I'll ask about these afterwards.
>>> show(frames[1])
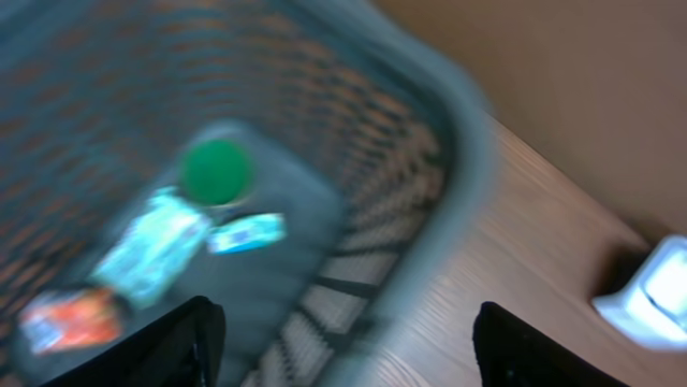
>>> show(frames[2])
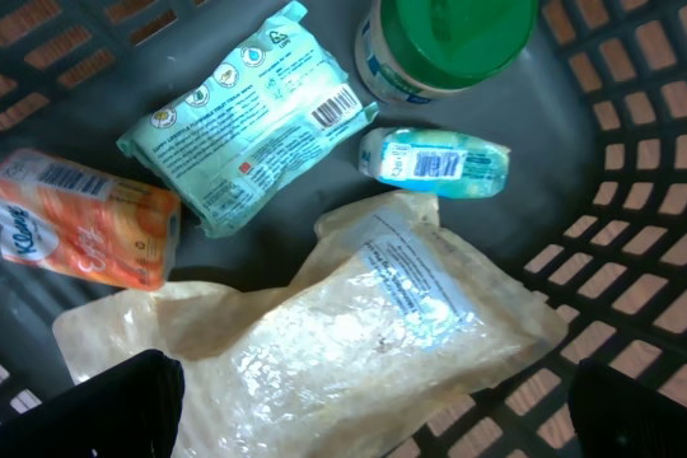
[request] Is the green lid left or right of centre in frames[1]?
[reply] left
